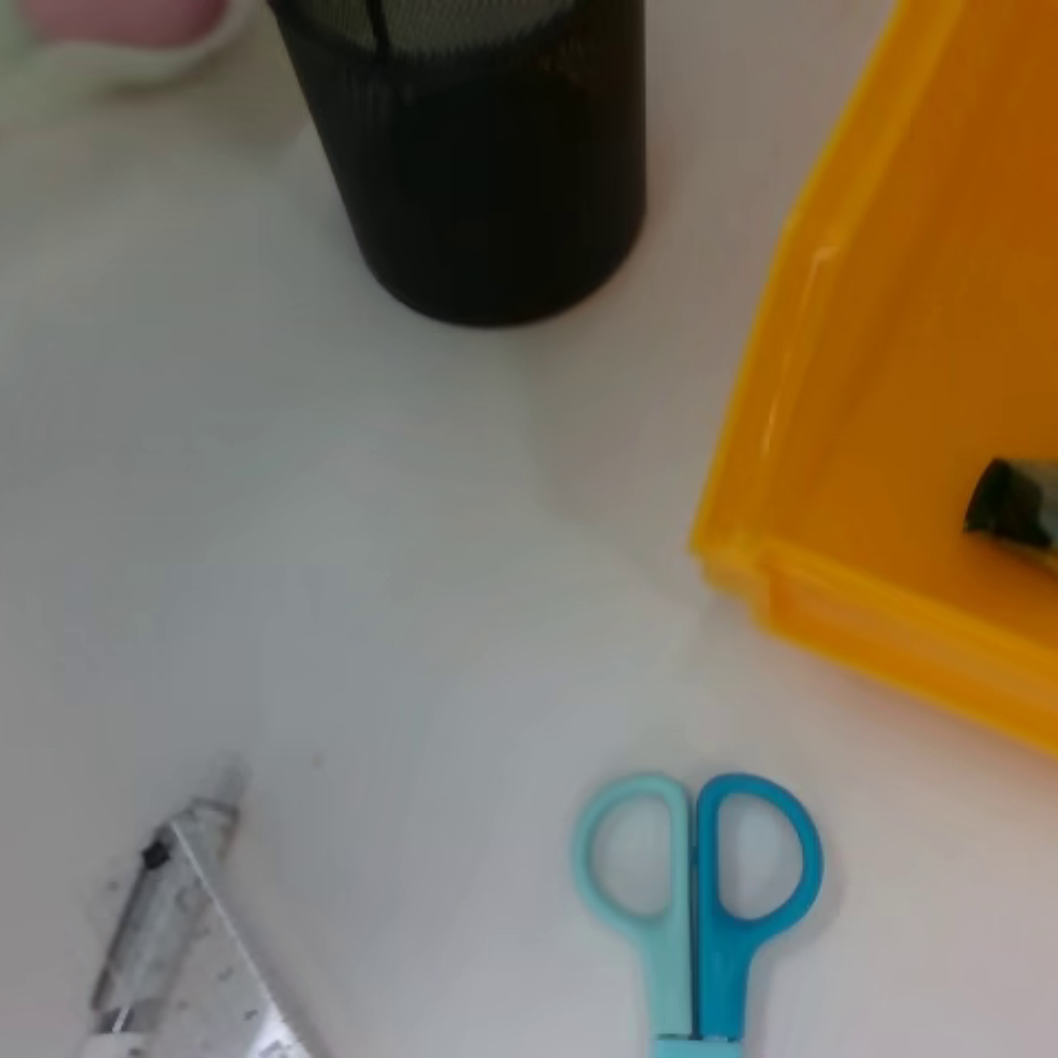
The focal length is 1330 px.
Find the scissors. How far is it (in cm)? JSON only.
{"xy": [704, 946], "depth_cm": 28.1}
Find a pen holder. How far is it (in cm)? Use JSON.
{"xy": [479, 126], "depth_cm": 28.0}
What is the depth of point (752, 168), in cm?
36.1
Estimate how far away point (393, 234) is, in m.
0.33
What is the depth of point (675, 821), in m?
0.29
